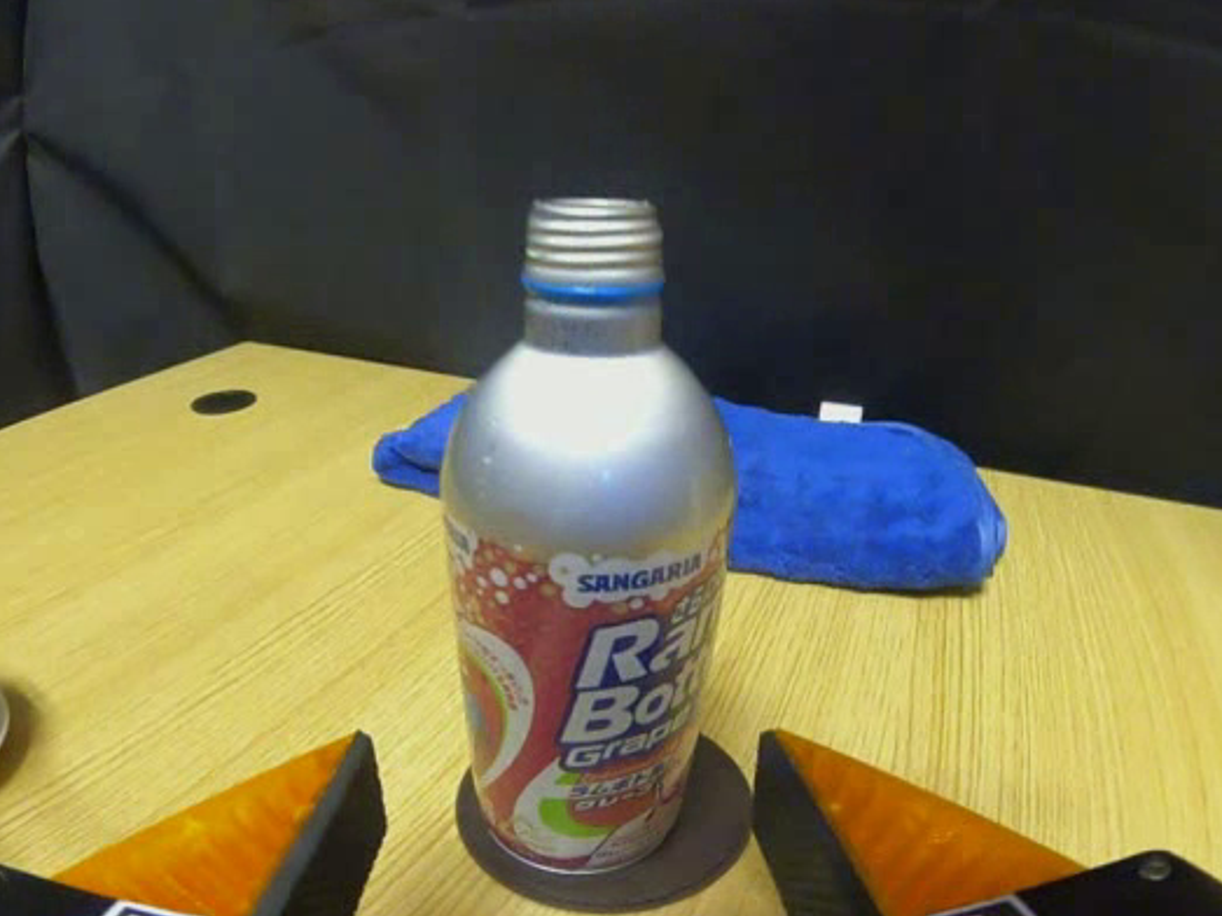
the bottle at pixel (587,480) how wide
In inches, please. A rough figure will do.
2 in wide.
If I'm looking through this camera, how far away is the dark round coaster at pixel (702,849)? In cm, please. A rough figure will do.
The depth is 18 cm.
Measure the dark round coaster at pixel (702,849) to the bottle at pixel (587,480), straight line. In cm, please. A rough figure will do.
Best guess: 14 cm.
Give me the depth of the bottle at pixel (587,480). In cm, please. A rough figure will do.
Somewhere near 12 cm.
